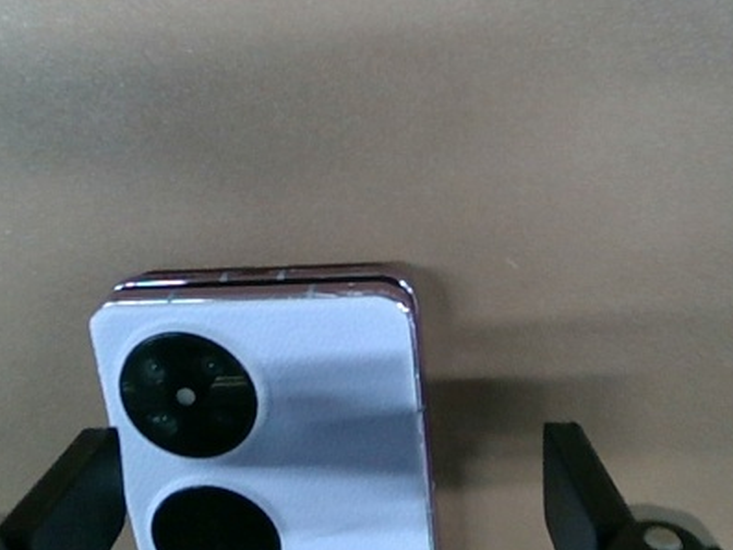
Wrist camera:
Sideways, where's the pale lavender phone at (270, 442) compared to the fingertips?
1.4 cm to the left
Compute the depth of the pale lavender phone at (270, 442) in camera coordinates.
15.9 cm
